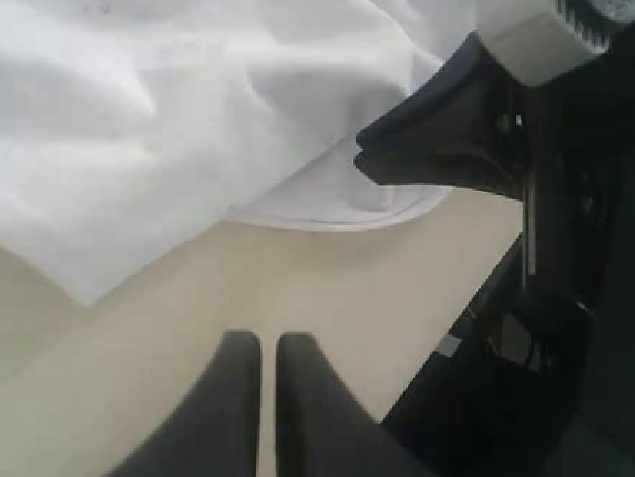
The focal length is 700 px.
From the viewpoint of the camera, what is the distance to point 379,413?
33.8 centimetres

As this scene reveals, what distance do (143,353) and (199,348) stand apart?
2.4 centimetres

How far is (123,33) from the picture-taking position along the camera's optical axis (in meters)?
0.29

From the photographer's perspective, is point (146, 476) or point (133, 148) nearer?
point (146, 476)

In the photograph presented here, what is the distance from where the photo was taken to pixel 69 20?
28.3 centimetres

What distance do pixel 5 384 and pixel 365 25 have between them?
23.2 cm

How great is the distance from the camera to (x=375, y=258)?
0.34 metres

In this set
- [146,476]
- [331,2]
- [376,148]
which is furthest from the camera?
[331,2]

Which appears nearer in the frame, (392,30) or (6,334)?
(6,334)

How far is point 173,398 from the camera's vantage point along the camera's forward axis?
291 mm

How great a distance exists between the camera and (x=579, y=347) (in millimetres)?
473

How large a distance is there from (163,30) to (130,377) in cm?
14.7

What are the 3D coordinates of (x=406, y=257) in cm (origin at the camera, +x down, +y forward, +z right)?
(0.9, 35.2, 4.4)

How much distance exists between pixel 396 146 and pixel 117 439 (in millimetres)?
158

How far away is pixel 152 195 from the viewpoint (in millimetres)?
293

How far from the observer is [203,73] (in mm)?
309

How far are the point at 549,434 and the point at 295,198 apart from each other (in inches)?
10.84

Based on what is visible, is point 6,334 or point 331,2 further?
point 331,2

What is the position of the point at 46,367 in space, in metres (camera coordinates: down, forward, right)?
(0.050, 0.268, -0.104)

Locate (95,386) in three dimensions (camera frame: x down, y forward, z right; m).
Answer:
(0.058, 0.276, -0.088)

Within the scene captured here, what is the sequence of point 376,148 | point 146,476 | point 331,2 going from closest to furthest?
1. point 146,476
2. point 376,148
3. point 331,2

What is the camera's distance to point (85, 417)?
0.897 feet

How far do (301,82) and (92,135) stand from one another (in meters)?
0.10
